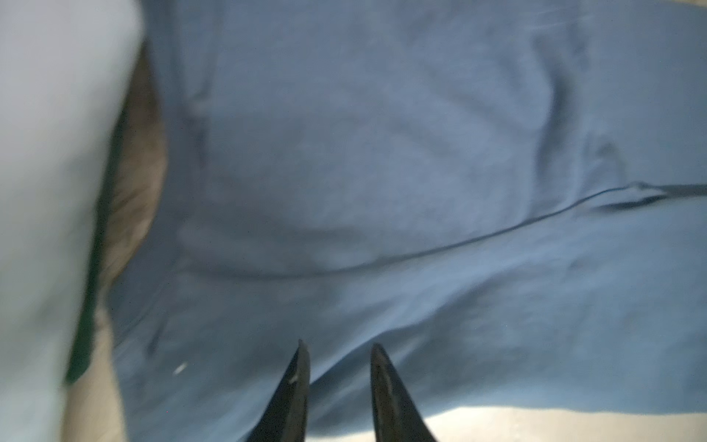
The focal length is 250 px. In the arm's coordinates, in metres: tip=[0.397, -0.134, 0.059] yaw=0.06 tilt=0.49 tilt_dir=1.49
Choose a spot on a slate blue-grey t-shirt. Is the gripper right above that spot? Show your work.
Slate blue-grey t-shirt: at (403, 197)
Spot straight below the gripper: (333, 325)
Gap right in the image: about 0.036 m
Gap up in the image: about 0.059 m
Image right, in the arm's axes = (cos(yaw), sin(yaw)) = (cos(0.06), sin(0.06)) = (0.998, 0.060)
Image up, in the arm's axes = (-sin(yaw), cos(yaw)) = (-0.060, 0.998)
Move = gap right * image right + gap up * image up = 0.036 * (0.998, 0.060) + 0.059 * (-0.060, 0.998) = (0.032, 0.061) m
Target = tip + move = (0.397, -0.134) + (0.032, 0.061) = (0.429, -0.073) m
Distance to move = sqrt(0.032^2 + 0.061^2) = 0.069 m
Lined up (within 0.02 m)? 0.069 >= 0.02, so no
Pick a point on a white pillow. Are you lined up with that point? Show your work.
White pillow: at (70, 43)
Spot straight below the gripper: (333, 325)
Gap right in the image: about -0.088 m
Gap up in the image: about 0.103 m
Image right, in the arm's axes = (cos(yaw), sin(yaw)) = (cos(0.06), sin(0.06)) = (0.998, 0.060)
Image up, in the arm's axes = (-sin(yaw), cos(yaw)) = (-0.060, 0.998)
Move = gap right * image right + gap up * image up = -0.088 * (0.998, 0.060) + 0.103 * (-0.060, 0.998) = (-0.094, 0.098) m
Target = tip + move = (0.397, -0.134) + (-0.094, 0.098) = (0.303, -0.036) m
Distance to move = sqrt((-0.094)^2 + 0.098^2) = 0.136 m
Lined up (within 0.02 m)? 0.136 >= 0.02, so no
